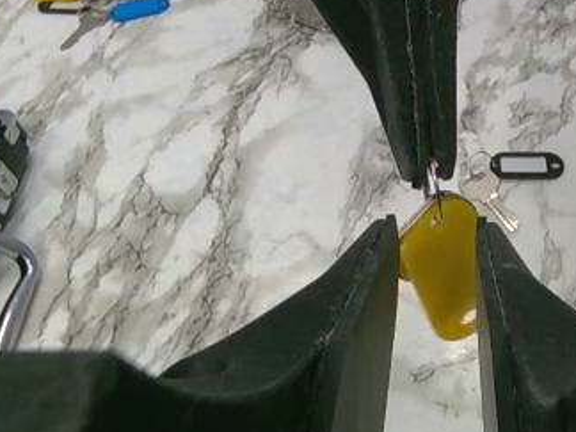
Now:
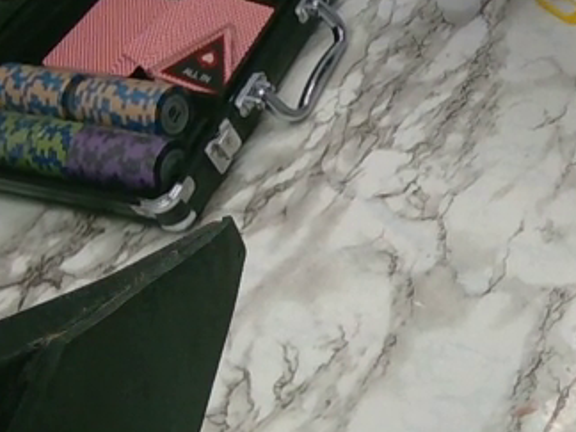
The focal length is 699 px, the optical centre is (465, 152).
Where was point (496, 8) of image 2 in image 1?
[226, 180]
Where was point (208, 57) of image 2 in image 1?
out of view
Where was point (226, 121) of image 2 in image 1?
out of view
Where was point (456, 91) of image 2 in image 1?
[195, 305]
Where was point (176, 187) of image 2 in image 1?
out of view
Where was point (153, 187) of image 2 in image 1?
out of view
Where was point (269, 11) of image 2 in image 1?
out of view
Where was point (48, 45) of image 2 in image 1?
out of view
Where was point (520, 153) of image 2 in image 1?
hidden
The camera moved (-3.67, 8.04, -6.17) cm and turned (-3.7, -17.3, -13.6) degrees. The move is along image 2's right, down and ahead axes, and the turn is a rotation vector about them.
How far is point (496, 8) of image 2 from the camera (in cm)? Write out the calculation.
In image 1: (226, 180)
Lens distortion: small
Corrected for the turn = (226, 180) rotated by (3.7, 17.3, 13.6) degrees = (449, 105)
Disparity in y = 105 - 8 = 97 px
Pixels from centre = 105 - 152 = -47 px
Depth = (focal length · move down - pixels from centre · move ahead) / disparity = (699 · 8.04 - (-47) · (-6.17)) / 97 = (5619.96 - 289.99) / 97 = 5329.97 / 97 = 54.9 cm
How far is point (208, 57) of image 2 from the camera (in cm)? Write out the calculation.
In image 1: out of view, so can't triangulate
Depth by eye ≈ 51.0 cm
